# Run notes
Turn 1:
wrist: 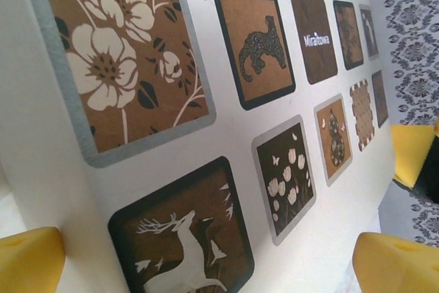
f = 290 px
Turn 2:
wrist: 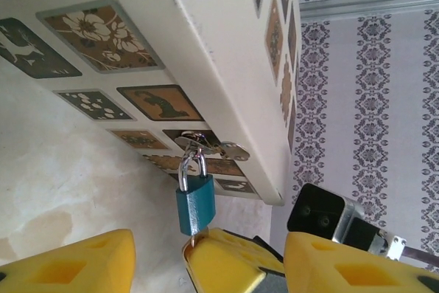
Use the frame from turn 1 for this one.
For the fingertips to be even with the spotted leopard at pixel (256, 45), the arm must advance 6.1 centimeters.
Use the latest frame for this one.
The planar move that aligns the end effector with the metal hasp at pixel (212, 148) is 0.1 centimeters right and 0.4 centimeters up.
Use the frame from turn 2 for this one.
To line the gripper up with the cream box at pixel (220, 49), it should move 0.3 centimeters right and 5.8 centimeters up.
